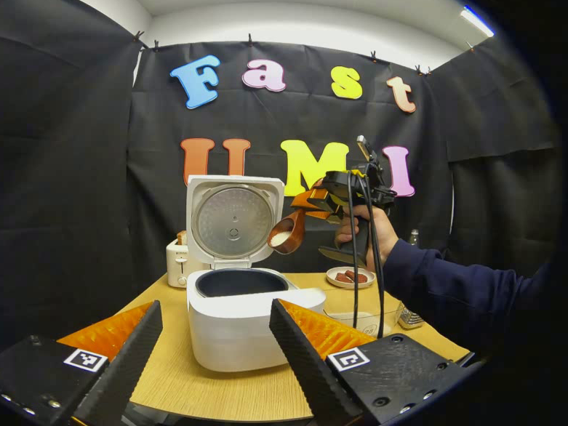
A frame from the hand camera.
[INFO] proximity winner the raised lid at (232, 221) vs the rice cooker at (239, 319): rice cooker
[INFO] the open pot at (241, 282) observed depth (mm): 513
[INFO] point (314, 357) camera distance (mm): 83
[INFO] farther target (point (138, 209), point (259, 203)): point (138, 209)
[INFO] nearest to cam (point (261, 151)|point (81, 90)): point (81, 90)
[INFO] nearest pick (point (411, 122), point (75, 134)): point (75, 134)
